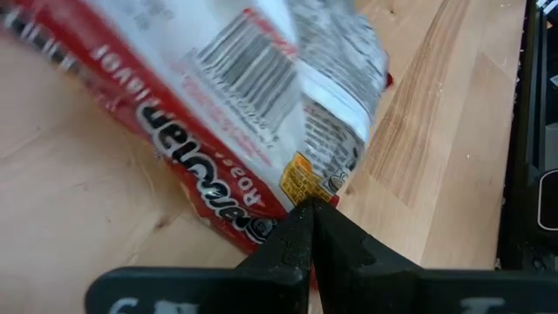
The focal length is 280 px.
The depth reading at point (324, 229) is 0.08 meters.
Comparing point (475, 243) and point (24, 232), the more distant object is point (475, 243).
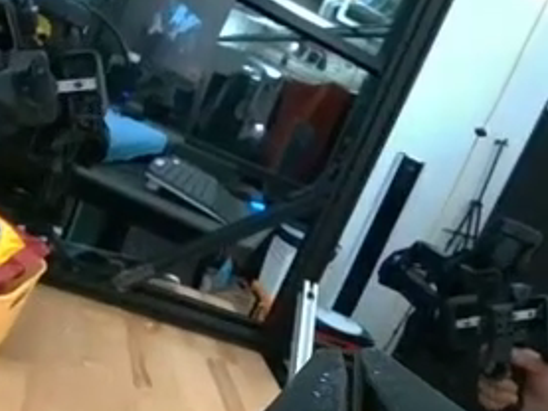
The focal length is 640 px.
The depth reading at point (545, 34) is 3.40 meters.
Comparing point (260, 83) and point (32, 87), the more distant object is point (260, 83).
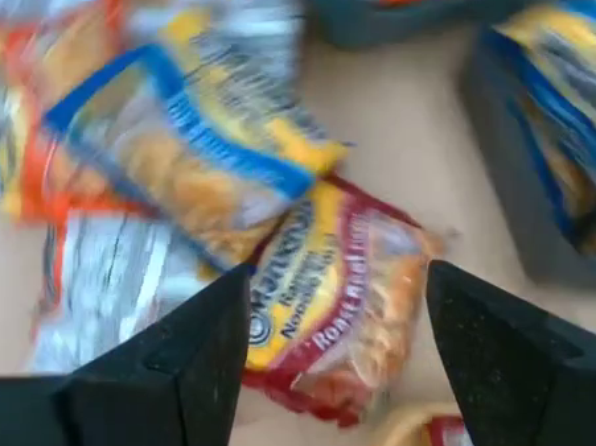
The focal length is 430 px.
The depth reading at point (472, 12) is 0.30 meters.
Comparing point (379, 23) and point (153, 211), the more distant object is point (379, 23).
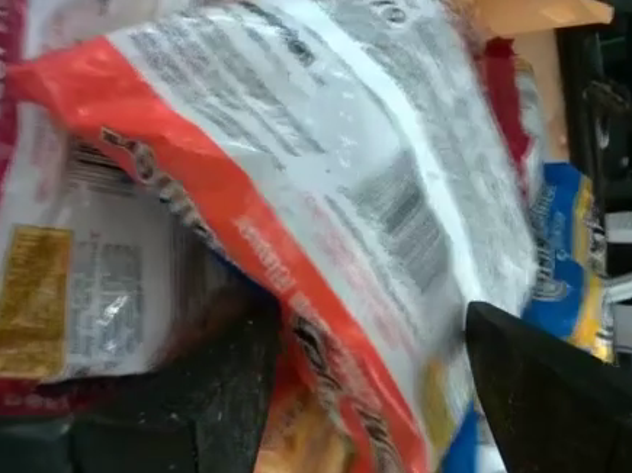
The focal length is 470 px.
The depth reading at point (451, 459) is 0.16 meters.
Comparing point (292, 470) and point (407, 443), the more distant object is point (292, 470).
